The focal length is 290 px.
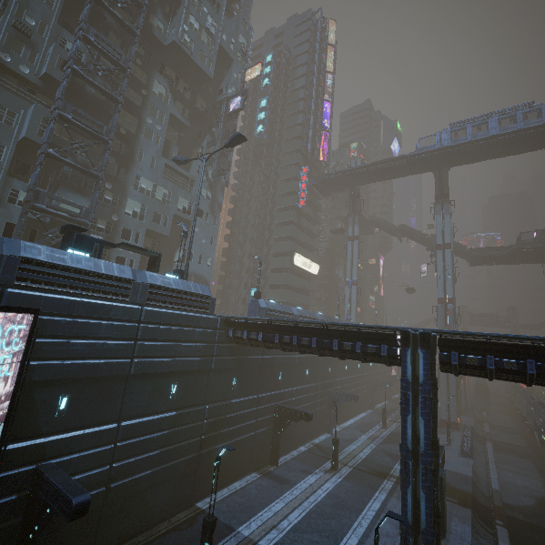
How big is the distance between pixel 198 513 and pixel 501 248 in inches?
2406

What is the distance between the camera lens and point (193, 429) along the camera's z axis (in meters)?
19.1

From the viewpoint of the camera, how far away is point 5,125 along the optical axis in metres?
22.7

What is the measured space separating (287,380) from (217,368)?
33.6 ft

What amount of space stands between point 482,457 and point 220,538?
34.6m

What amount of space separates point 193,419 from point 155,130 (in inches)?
1213

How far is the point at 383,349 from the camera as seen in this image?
1516cm

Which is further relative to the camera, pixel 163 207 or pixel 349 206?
pixel 349 206

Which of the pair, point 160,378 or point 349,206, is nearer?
point 160,378

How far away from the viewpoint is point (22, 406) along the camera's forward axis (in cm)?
1220

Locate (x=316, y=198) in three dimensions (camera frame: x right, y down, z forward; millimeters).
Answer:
(9863, -16603, 65012)

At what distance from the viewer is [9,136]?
22.8 meters

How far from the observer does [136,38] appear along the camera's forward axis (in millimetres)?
29011

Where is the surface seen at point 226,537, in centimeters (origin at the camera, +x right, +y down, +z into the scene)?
(-256, 1464, 1649)

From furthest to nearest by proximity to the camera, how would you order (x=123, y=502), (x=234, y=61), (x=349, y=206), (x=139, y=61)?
(x=349, y=206) > (x=234, y=61) > (x=139, y=61) > (x=123, y=502)

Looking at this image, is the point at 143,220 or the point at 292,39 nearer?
the point at 143,220

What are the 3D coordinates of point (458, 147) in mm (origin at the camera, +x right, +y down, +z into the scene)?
(28771, -19316, 44316)

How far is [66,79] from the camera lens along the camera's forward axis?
23.5m

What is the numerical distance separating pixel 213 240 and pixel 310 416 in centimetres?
2568

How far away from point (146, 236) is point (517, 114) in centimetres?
5335

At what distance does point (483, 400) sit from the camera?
60744 mm

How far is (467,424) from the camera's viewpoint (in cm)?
4623

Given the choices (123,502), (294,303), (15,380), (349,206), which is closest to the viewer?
(15,380)
